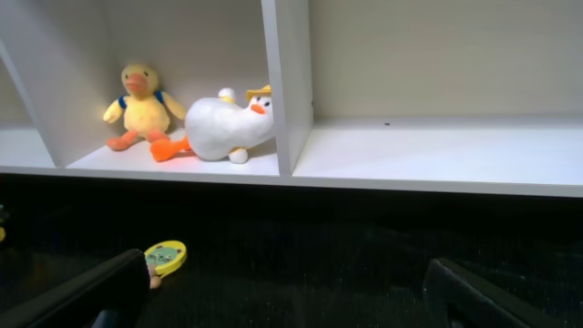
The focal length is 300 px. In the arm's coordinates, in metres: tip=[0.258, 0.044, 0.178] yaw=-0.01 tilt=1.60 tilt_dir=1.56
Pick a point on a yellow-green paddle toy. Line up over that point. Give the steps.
Yellow-green paddle toy: pixel (165, 258)
Where the gripper would land: below the picture
Gap right in the picture: about -0.160 m
Gap up in the picture: about 0.176 m
Picture right, in the arm's axes = (cos(yaw), sin(yaw)) = (cos(-0.01), sin(-0.01)) = (1.000, -0.010)
Picture up, in the arm's axes = (-sin(yaw), cos(yaw)) = (0.010, 1.000)
Move = gap right * picture right + gap up * picture up = -0.160 * (1.000, -0.010) + 0.176 * (0.010, 1.000) = (-0.158, 0.178) m
Goal = tip + move = (0.258, 0.044) + (-0.158, 0.178) = (0.100, 0.222) m
Distance to move = sqrt((-0.158)^2 + 0.178^2) = 0.238 m
Lined up before the move (within 0.02 m)? 0.238 >= 0.02, so no
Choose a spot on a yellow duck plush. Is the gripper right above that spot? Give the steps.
Yellow duck plush: pixel (140, 105)
Where the gripper would land: below the picture
Gap right in the picture: about -0.228 m
Gap up in the picture: about 0.351 m
Picture right, in the arm's axes = (cos(yaw), sin(yaw)) = (cos(-0.01), sin(-0.01)) = (1.000, -0.010)
Picture up, in the arm's axes = (-sin(yaw), cos(yaw)) = (0.010, 1.000)
Move = gap right * picture right + gap up * picture up = -0.228 * (1.000, -0.010) + 0.351 * (0.010, 1.000) = (-0.224, 0.353) m
Goal = tip + move = (0.258, 0.044) + (-0.224, 0.353) = (0.034, 0.397) m
Distance to move = sqrt((-0.224)^2 + 0.353^2) = 0.418 m
Lined up (within 0.02 m)? 0.418 >= 0.02, so no
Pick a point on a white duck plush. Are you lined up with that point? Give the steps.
White duck plush: pixel (227, 128)
Where the gripper would land: below the picture
Gap right in the picture: about -0.077 m
Gap up in the picture: about 0.239 m
Picture right, in the arm's axes = (cos(yaw), sin(yaw)) = (cos(-0.01), sin(-0.01)) = (1.000, -0.010)
Picture up, in the arm's axes = (-sin(yaw), cos(yaw)) = (0.010, 1.000)
Move = gap right * picture right + gap up * picture up = -0.077 * (1.000, -0.010) + 0.239 * (0.010, 1.000) = (-0.075, 0.240) m
Goal = tip + move = (0.258, 0.044) + (-0.075, 0.240) = (0.183, 0.284) m
Distance to move = sqrt((-0.075)^2 + 0.240^2) = 0.251 m
Lined up (within 0.02 m)? 0.251 >= 0.02, so no
